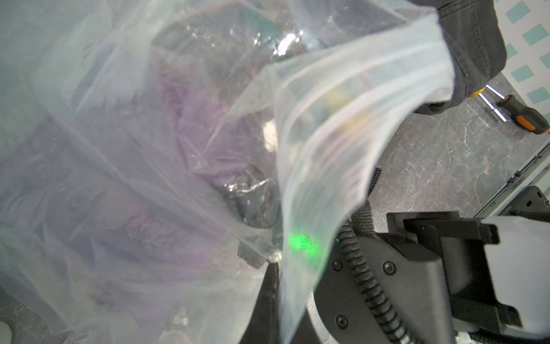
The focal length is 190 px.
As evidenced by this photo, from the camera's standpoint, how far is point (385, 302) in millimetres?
97

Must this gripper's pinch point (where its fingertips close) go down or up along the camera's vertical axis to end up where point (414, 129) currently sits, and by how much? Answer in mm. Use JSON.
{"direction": "up", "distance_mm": 118}

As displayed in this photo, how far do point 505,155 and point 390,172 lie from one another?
273 millimetres

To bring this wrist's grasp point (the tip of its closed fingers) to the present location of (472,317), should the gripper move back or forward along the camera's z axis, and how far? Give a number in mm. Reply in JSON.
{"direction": "forward", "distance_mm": 38}

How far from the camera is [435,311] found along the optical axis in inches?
3.61

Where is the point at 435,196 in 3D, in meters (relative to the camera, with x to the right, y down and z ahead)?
(0.280, 0.049, 0.340)

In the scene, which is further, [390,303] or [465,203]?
[465,203]

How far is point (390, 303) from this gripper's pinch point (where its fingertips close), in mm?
58

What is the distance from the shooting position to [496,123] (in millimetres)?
403

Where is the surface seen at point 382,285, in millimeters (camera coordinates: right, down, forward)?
(55, 58, 100)

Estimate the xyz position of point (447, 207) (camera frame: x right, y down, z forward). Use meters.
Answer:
(0.300, 0.066, 0.339)

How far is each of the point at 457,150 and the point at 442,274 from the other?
39.1 cm

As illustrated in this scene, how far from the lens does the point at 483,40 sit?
0.267 m

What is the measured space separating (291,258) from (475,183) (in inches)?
17.32

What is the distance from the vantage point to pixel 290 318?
63mm

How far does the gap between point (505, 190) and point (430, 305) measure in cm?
45.7

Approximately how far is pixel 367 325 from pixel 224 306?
21.0cm

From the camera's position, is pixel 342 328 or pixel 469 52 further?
pixel 469 52

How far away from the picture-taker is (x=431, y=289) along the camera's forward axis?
9.4cm

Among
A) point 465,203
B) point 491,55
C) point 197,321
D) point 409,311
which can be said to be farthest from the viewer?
point 465,203

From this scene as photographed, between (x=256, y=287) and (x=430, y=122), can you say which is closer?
(x=256, y=287)

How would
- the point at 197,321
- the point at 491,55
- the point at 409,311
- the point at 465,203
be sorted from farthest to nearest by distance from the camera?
the point at 465,203 > the point at 491,55 > the point at 197,321 > the point at 409,311

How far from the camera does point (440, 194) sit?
0.343 m

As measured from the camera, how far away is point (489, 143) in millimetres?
389

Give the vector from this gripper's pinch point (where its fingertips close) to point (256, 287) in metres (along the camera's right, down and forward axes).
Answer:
(-0.028, 0.099, 0.162)

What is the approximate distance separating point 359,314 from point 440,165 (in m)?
0.371

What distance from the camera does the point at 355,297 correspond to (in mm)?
104
